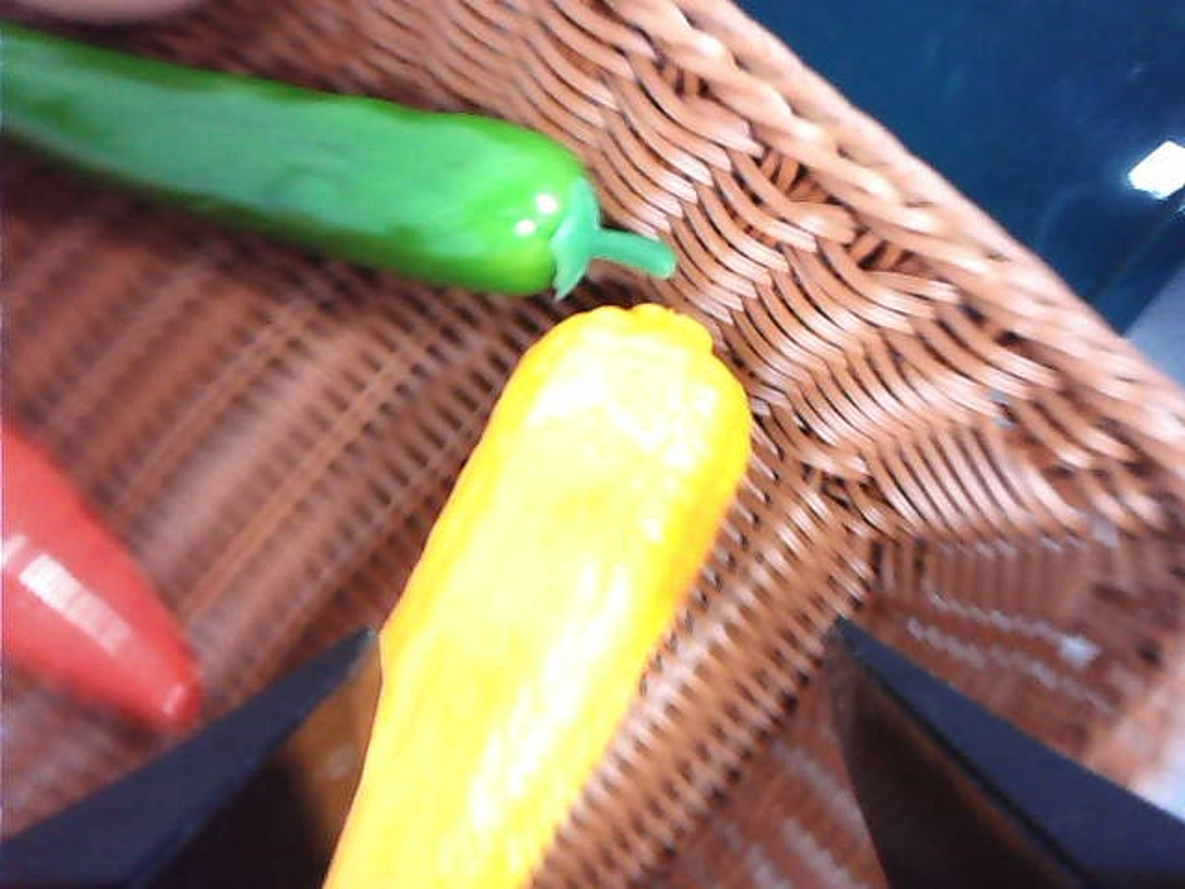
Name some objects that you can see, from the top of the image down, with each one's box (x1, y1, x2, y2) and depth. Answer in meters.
brown wicker basket: [4, 0, 1185, 887]; 0.158 m
green chili pepper: [0, 22, 674, 296]; 0.149 m
yellow toy corn: [326, 306, 750, 889]; 0.136 m
red chili pepper: [0, 426, 202, 730]; 0.158 m

